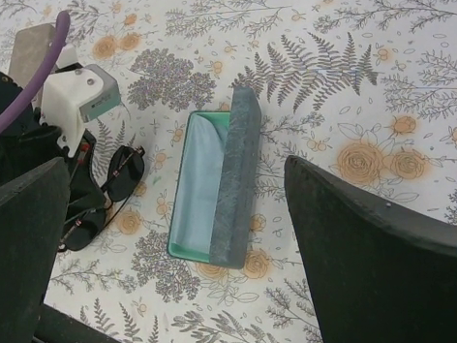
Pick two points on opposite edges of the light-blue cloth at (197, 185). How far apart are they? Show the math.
Physical size ≈ 13.7 cm
Opposite edges: (188, 248), (208, 120)
Size in pixels = √((208 - 188)² + (248 - 120)²) = 130 px
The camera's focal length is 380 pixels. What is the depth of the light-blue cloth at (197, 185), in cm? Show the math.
Depth = focal length · physical size / size in pixels = 380 · 13.7 / 130 = 40.0 cm
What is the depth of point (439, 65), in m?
0.374
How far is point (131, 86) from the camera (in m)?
0.505
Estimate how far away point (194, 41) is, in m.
0.495
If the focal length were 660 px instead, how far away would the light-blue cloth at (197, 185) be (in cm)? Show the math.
Depth = focal length · physical size / size in pixels = 660 · 13.7 / 130 = 69.6 cm
